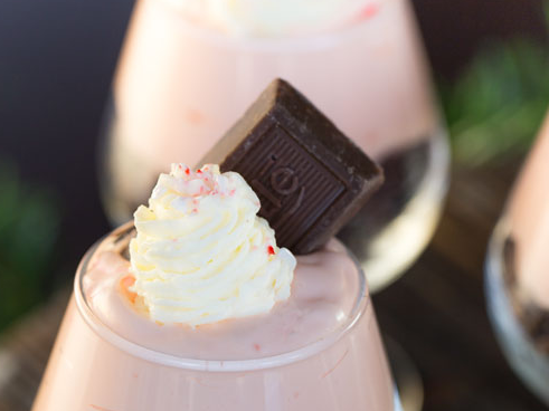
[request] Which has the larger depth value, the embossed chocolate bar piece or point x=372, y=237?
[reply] point x=372, y=237
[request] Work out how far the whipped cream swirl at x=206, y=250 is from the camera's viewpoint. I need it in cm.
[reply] around 34.9 cm
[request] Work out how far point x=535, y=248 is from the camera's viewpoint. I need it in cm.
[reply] around 42.4 cm
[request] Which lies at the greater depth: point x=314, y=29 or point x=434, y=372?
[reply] point x=434, y=372
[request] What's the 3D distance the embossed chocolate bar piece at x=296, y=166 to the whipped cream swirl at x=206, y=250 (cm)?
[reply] around 3.1 cm
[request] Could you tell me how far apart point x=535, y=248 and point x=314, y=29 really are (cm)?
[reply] around 7.5 cm
